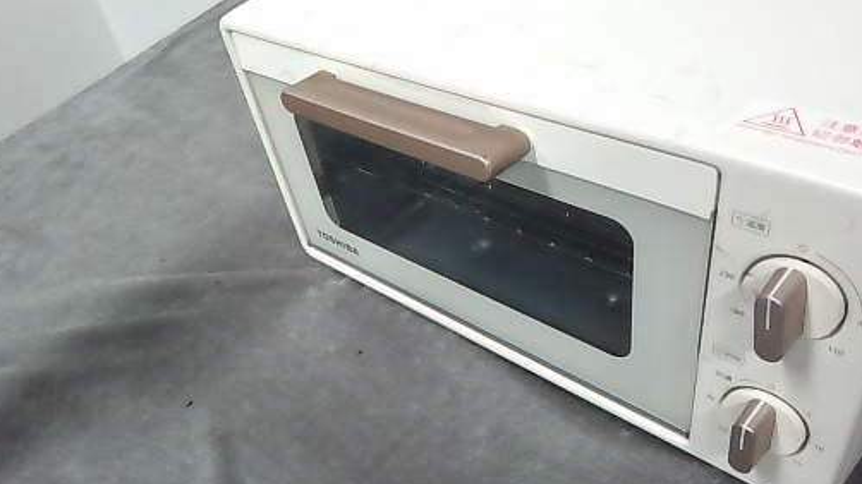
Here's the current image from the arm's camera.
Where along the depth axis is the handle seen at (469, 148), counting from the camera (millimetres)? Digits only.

330

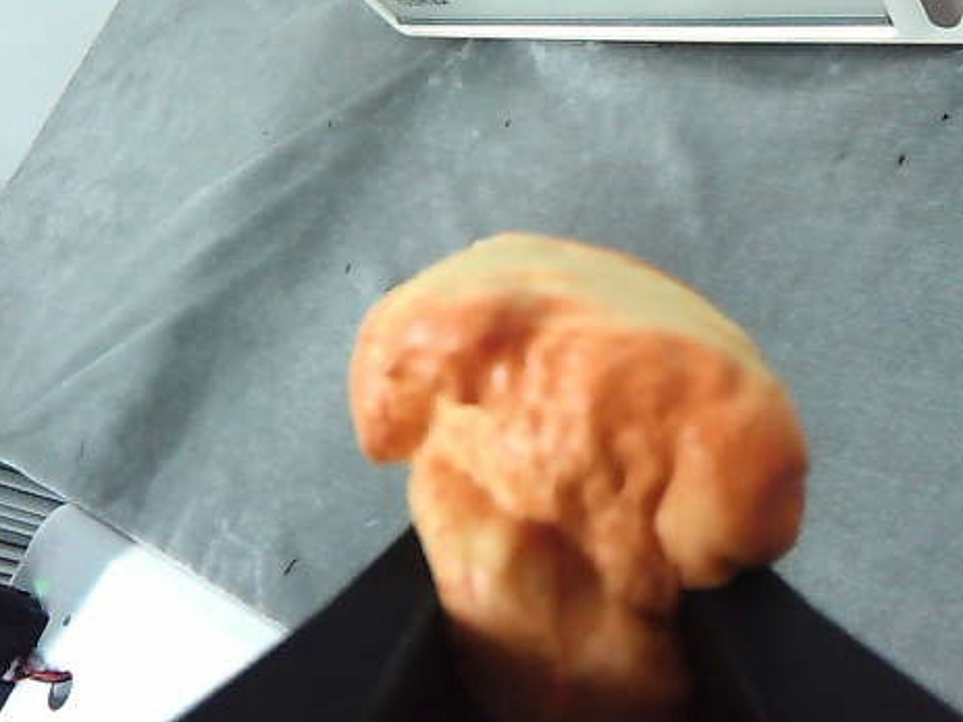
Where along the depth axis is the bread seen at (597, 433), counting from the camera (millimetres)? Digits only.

83

